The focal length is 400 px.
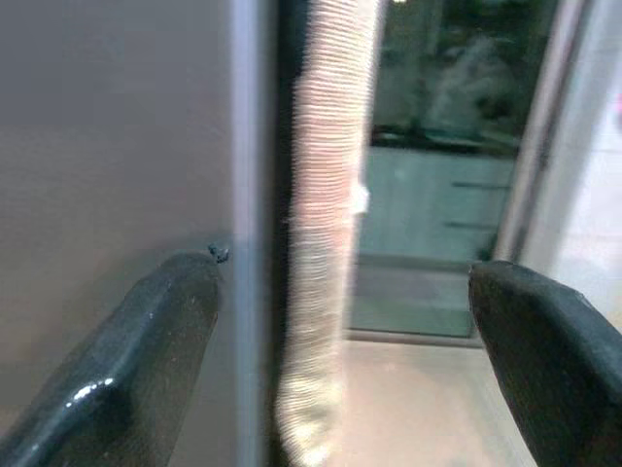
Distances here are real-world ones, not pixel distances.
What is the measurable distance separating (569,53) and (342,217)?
1282mm

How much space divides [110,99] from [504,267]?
0.449 ft

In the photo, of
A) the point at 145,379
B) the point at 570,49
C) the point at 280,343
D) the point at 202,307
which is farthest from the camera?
the point at 570,49

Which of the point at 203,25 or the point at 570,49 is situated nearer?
the point at 203,25

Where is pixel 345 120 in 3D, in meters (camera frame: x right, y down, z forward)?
(0.012, -0.044, 0.154)

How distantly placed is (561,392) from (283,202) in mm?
116

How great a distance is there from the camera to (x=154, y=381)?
63 millimetres

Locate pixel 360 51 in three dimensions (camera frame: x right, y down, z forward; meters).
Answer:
(0.017, -0.068, 0.148)

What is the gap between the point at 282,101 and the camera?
14.5cm

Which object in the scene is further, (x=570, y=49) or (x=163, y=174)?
(x=570, y=49)

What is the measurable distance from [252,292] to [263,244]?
24mm

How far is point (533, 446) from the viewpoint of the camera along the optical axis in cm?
7.0

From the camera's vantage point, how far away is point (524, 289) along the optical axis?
0.252 feet

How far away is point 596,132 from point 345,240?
1165 mm

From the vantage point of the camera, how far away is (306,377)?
0.195 metres

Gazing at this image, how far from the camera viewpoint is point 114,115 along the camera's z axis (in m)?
0.141

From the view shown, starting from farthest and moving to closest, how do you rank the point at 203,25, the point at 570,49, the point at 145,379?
the point at 570,49 > the point at 203,25 > the point at 145,379

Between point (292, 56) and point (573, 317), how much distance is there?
11.8 cm

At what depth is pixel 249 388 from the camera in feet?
0.639

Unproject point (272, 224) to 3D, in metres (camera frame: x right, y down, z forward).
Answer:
(-0.017, -0.004, 0.162)

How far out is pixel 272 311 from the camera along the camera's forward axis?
17.9 cm

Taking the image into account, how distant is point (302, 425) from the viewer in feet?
0.660
